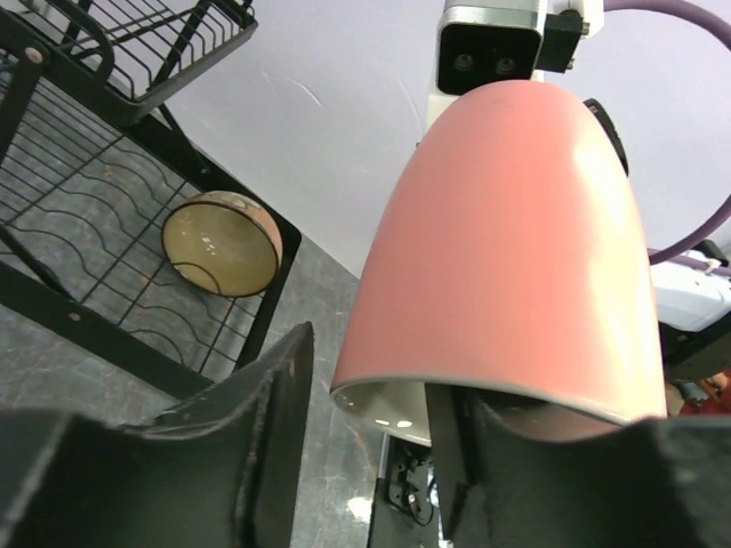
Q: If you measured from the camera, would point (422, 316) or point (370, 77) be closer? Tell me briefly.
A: Should be point (422, 316).
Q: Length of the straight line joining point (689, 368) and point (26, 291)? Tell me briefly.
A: Looks like 60.0 cm.
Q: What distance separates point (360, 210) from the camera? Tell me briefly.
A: 78.2 cm or so.
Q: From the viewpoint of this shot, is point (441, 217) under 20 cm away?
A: yes
